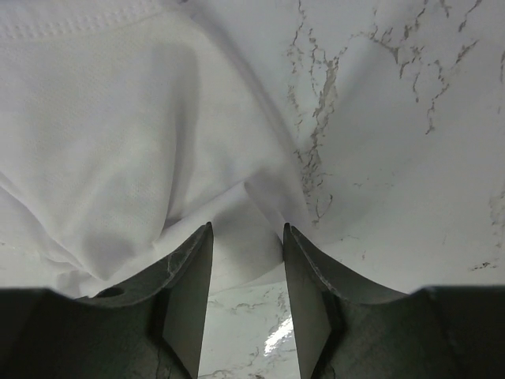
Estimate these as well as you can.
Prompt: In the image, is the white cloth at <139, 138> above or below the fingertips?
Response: In the image, the white cloth at <139, 138> is above the fingertips.

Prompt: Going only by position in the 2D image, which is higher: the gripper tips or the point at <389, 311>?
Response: In the 2D image, the gripper tips appear higher than the point at <389, 311>.

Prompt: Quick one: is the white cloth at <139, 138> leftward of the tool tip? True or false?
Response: True

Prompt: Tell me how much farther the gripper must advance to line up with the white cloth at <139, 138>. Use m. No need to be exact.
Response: The white cloth at <139, 138>: 0.03 meters.

